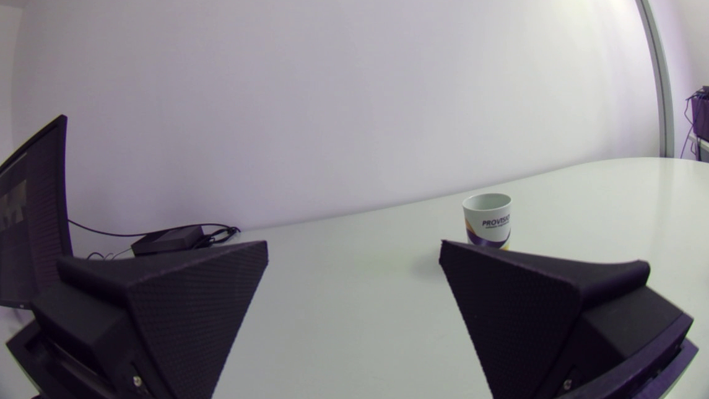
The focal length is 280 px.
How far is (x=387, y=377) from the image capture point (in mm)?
254

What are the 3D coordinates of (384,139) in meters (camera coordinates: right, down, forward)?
(0.085, -0.168, 0.772)

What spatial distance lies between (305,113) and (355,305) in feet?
1.806

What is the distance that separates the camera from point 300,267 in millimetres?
551

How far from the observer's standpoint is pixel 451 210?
2.231 ft

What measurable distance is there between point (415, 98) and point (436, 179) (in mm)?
244

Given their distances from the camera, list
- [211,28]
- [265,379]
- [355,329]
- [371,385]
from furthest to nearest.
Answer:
[211,28]
[355,329]
[265,379]
[371,385]

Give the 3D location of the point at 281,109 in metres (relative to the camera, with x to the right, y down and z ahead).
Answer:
(-0.207, -0.250, 0.748)

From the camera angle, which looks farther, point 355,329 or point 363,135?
point 363,135

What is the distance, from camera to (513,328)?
0.210 ft

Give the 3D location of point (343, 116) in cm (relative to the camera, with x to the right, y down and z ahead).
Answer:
(-3.1, -22.8, 75.5)

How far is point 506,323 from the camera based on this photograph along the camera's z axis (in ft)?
0.223

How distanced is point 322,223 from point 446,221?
33.8 centimetres

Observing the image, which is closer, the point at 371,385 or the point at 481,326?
the point at 481,326

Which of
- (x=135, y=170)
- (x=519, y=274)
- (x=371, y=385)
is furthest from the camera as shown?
(x=135, y=170)

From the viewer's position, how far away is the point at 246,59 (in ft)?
2.291

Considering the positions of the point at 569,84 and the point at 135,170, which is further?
the point at 135,170

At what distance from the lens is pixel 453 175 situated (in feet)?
2.617

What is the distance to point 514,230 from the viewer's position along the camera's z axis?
1.616 ft

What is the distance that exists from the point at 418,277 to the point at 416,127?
469 millimetres

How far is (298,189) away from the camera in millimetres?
817

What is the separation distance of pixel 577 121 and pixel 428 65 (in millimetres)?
591

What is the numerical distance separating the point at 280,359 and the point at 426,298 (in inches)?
8.43
